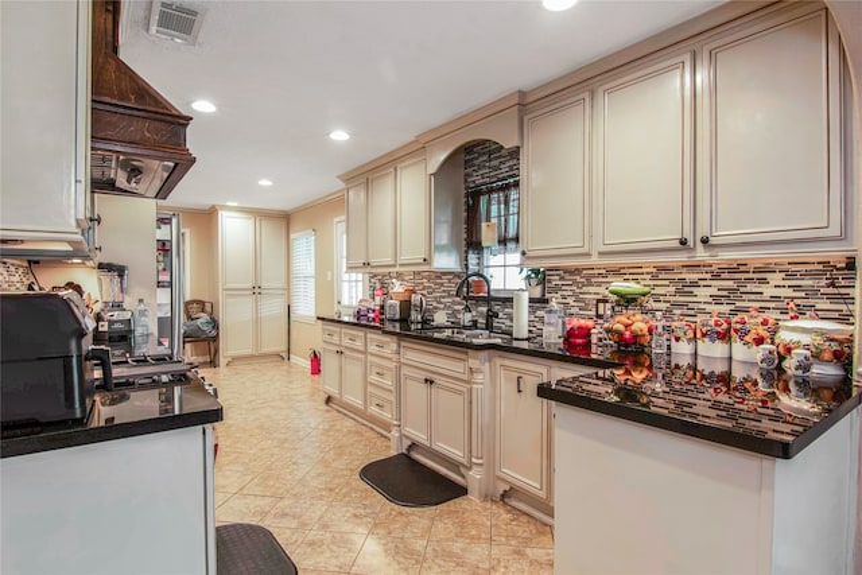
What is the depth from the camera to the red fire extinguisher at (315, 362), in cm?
602.0
